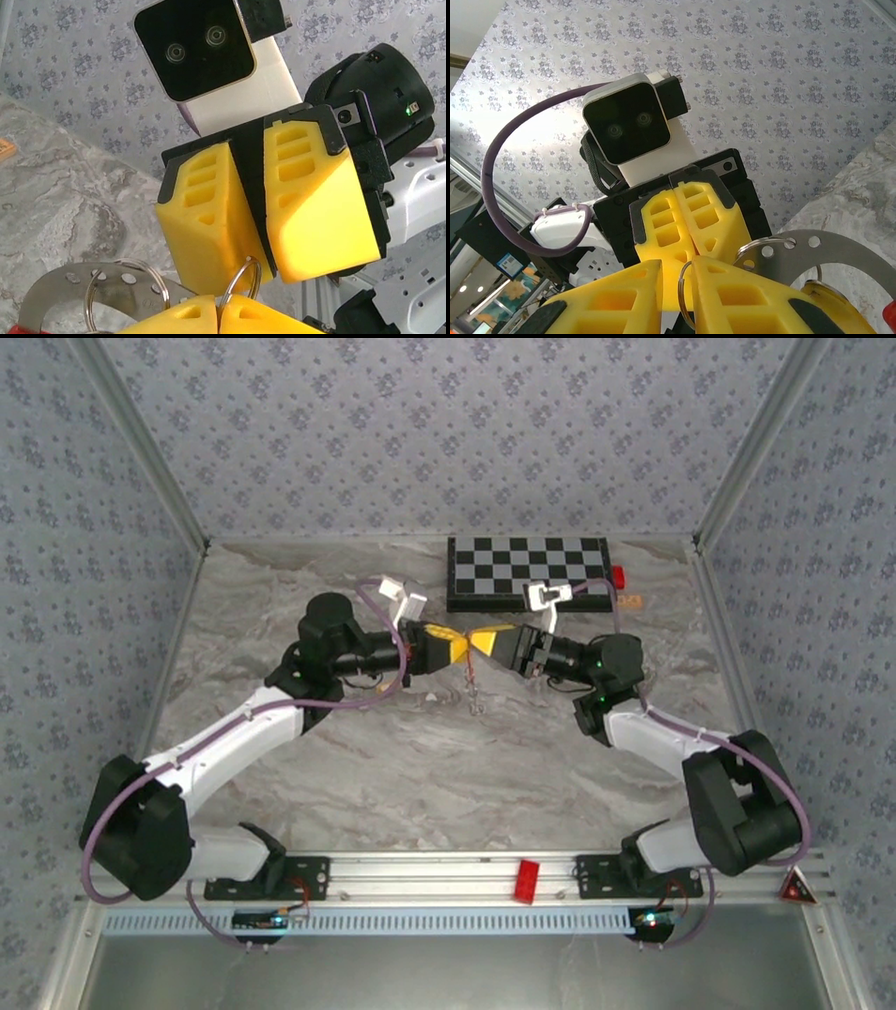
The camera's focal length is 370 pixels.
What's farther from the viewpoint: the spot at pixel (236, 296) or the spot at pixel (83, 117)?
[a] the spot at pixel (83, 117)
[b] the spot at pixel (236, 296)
a

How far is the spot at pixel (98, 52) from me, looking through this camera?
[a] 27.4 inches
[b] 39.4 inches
a

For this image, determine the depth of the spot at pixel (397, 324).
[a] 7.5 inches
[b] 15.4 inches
b

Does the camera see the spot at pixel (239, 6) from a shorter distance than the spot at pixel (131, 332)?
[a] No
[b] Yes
a

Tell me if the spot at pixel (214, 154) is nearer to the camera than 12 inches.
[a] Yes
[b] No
a

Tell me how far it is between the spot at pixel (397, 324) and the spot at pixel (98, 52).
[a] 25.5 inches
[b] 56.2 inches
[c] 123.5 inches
a

